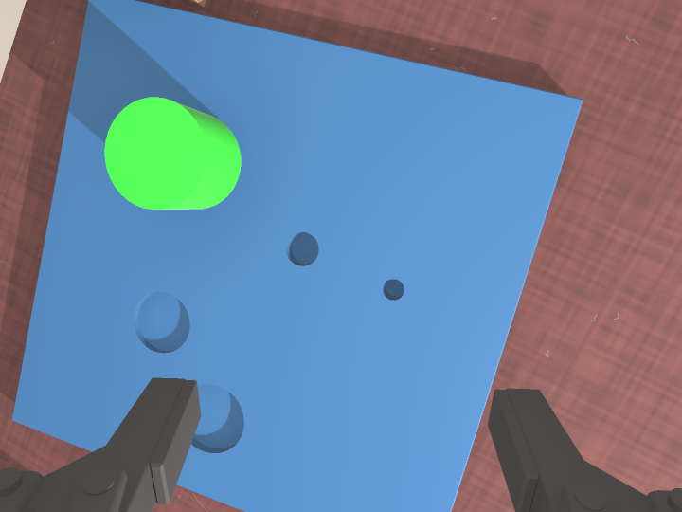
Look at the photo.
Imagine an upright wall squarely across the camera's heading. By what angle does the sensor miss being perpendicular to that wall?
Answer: roughly 13 degrees
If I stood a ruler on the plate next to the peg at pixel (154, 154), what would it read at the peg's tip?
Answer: roughly 3 cm
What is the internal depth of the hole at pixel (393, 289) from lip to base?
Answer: roughly 1 cm
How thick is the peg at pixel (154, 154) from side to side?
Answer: roughly 4 cm
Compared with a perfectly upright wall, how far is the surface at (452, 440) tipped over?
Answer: roughly 90 degrees
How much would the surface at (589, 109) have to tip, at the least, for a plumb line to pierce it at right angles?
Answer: roughly 0 degrees
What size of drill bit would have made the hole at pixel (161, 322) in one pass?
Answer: roughly 3 cm
